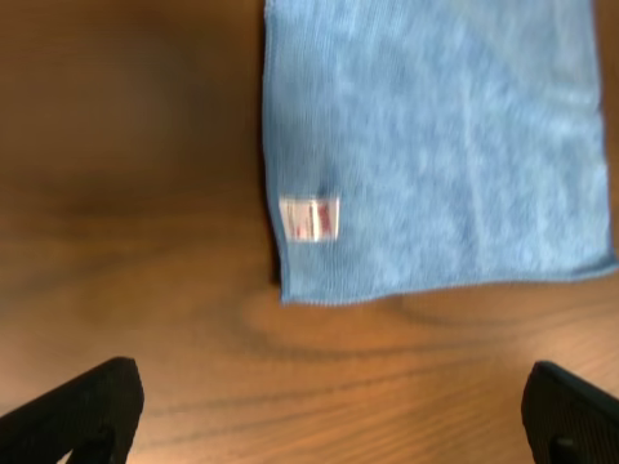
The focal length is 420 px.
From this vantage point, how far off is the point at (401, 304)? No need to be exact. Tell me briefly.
About 244 millimeters from the camera.

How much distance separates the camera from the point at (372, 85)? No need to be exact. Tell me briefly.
Close to 244 millimeters.

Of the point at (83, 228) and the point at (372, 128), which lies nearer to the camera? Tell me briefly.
The point at (83, 228) is in front.

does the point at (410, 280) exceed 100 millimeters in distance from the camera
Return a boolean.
True

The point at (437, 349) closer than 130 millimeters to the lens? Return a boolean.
False

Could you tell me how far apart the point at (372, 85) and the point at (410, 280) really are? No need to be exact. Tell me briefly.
I get 116 millimeters.

